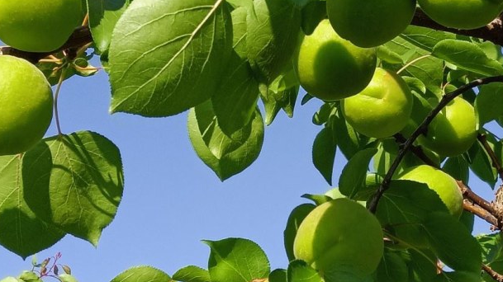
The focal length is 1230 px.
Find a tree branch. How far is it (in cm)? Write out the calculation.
Location: (423, 130)
Edges: (368, 209), (500, 75)
Size in the image = sqrt((500 - 368)**2 + (209 - 75)**2) = 188 px
Physical size ~ 9.3 cm
Distance from the camera = focal length * physical size / size in the image = 1230 * 9.3 / 188 = 60.8 cm
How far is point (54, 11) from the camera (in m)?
0.505
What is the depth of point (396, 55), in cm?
69.8
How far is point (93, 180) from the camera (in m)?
0.554
